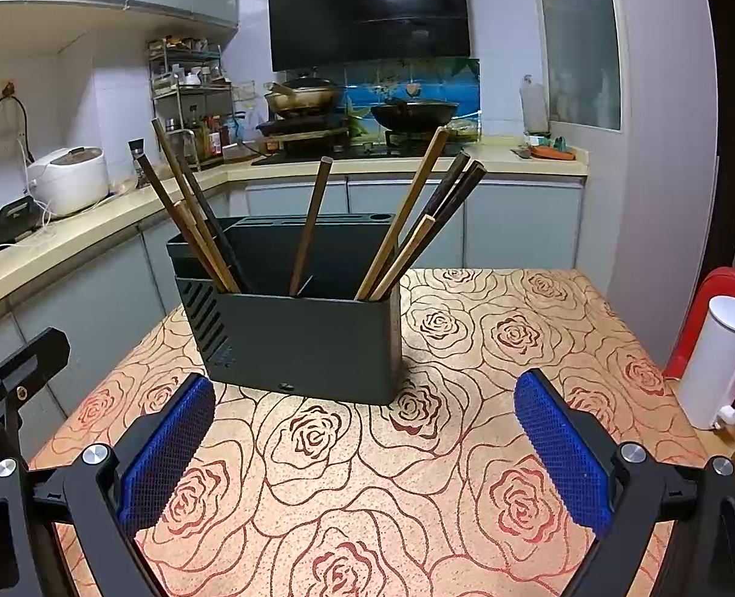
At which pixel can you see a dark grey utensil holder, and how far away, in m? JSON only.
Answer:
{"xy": [302, 335], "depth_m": 0.321}

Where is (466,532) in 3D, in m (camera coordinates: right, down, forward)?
(0.069, 0.166, 0.218)

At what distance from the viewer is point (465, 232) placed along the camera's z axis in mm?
1124

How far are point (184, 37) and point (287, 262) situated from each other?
1.577 m

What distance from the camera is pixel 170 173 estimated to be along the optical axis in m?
1.236

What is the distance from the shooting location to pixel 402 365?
1.300 ft

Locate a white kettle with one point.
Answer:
(724, 360)

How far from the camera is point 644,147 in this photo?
64.4 cm

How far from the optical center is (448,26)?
3.798 ft

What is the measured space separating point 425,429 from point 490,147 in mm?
1278

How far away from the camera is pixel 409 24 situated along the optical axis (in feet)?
3.879

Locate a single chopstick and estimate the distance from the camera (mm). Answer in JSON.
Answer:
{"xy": [309, 227], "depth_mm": 246}

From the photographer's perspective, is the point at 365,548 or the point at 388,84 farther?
the point at 388,84

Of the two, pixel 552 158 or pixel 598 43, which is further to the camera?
pixel 552 158

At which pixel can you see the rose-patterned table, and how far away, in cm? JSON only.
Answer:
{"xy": [368, 511], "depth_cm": 24.4}

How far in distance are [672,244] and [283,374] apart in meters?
0.976

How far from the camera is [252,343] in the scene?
34.0 cm

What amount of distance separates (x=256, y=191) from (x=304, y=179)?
0.605ft

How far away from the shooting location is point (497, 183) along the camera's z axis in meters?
1.030

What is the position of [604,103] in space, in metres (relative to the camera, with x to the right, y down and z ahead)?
(0.646, -0.513, 0.756)

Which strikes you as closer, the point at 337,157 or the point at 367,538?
the point at 367,538
